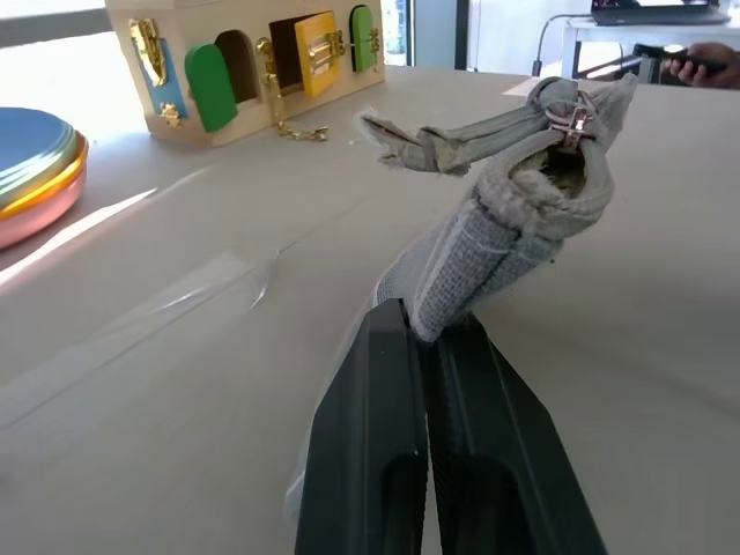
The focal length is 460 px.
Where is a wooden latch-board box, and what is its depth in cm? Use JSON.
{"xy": [249, 59], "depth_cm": 45.0}
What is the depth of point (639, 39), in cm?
113.0
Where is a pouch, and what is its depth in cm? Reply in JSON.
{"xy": [510, 220], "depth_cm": 6.2}
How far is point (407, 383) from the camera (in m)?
0.065
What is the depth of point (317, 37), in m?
0.473
